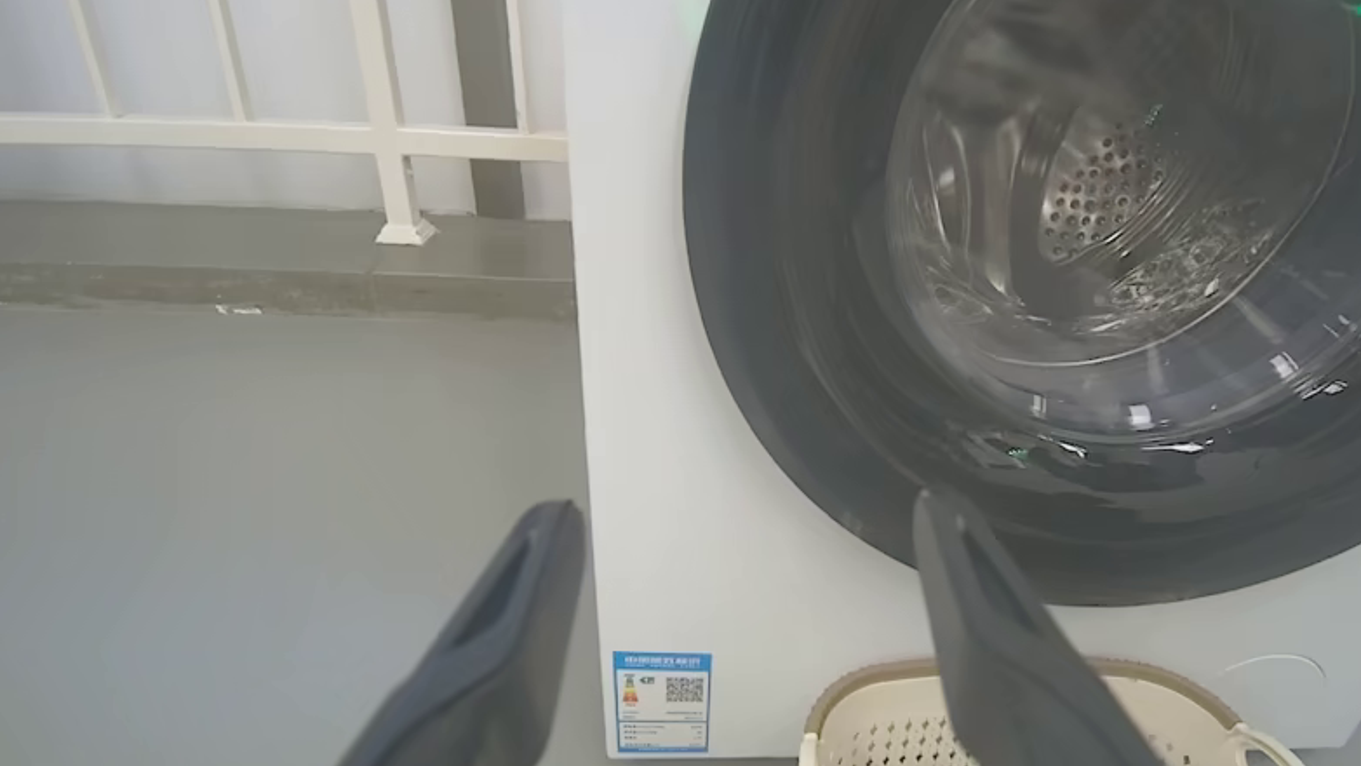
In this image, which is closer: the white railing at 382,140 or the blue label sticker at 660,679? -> the blue label sticker
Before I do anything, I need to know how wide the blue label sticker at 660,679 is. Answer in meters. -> 0.063 m
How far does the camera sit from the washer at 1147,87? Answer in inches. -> 17.4 in
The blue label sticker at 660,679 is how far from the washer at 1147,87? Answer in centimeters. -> 45.9 cm
